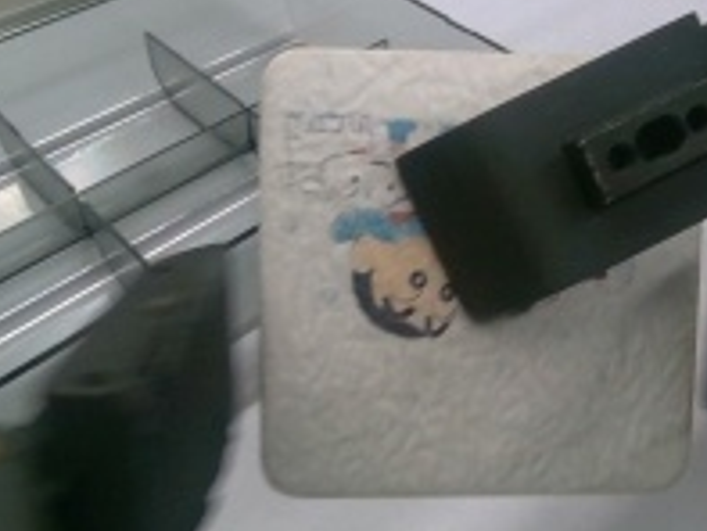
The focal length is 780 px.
the spot at pixel (202, 44) distance from viewpoint ... 11.7 in
more distant: the spot at pixel (611, 507) or the spot at pixel (37, 145) ... The spot at pixel (37, 145)
measured depth of the spot at pixel (461, 202) ... 3.3 in
the spot at pixel (597, 191) range from camera ... 3.1 in
camera depth of the spot at pixel (432, 195) ... 3.4 in
the spot at pixel (310, 174) depth estimate ... 3.7 in
